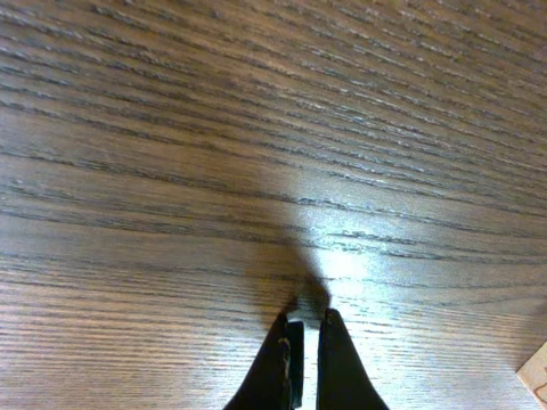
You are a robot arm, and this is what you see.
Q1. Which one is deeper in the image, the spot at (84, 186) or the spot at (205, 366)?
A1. spot at (205, 366)

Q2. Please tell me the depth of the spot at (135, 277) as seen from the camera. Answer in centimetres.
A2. 8.0

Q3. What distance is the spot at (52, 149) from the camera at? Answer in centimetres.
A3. 6.3

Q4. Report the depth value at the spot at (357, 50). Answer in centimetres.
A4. 6.3

